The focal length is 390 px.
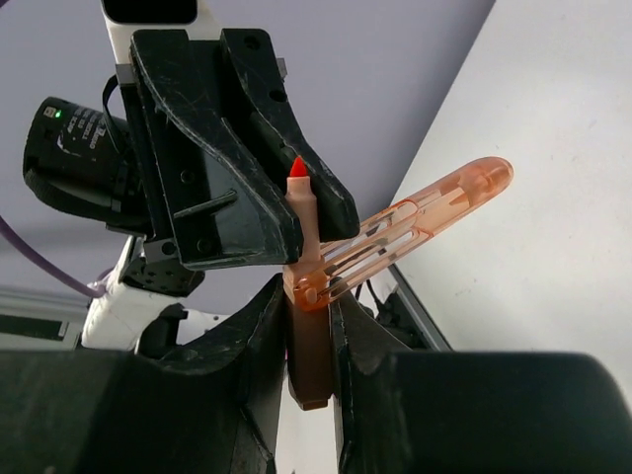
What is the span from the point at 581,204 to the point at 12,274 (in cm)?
86.8

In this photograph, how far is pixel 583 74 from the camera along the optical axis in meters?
0.429

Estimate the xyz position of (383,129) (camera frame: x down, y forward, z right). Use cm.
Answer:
(-19.1, 70.8, 10.8)

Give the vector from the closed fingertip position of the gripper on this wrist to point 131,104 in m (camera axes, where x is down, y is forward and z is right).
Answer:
(-0.078, 0.025, -0.082)

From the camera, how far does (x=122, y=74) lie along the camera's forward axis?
6.64 inches

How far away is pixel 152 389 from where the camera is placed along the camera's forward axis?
0.115ft

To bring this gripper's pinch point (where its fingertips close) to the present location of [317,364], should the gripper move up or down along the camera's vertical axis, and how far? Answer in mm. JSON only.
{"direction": "down", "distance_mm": 20}

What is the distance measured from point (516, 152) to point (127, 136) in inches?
17.66

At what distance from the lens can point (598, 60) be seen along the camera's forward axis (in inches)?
16.39

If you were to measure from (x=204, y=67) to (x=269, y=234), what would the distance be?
100 millimetres

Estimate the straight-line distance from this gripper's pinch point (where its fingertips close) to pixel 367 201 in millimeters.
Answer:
638

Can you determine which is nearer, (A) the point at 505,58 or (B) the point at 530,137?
(B) the point at 530,137

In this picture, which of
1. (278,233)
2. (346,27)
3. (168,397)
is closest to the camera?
(168,397)

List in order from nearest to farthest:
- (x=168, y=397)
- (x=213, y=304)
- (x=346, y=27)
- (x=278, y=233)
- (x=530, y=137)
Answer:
(x=168, y=397)
(x=278, y=233)
(x=530, y=137)
(x=346, y=27)
(x=213, y=304)

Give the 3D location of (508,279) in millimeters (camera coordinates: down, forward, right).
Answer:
(54, 458, 218)

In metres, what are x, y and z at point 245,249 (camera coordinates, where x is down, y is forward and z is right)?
(0.005, 0.138, -0.028)

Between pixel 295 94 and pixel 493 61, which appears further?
pixel 295 94

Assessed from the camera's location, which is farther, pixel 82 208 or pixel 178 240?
pixel 82 208

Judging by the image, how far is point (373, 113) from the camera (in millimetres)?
689

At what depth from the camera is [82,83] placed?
53.4cm

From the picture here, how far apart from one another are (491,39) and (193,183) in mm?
589

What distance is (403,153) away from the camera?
73.9 cm

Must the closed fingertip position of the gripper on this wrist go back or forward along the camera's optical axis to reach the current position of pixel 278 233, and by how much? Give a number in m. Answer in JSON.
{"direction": "back", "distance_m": 0.040}

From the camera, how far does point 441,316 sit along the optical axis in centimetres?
54.6

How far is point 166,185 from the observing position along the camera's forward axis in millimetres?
162

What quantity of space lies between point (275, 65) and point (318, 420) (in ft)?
2.542

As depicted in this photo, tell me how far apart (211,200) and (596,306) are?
375 millimetres
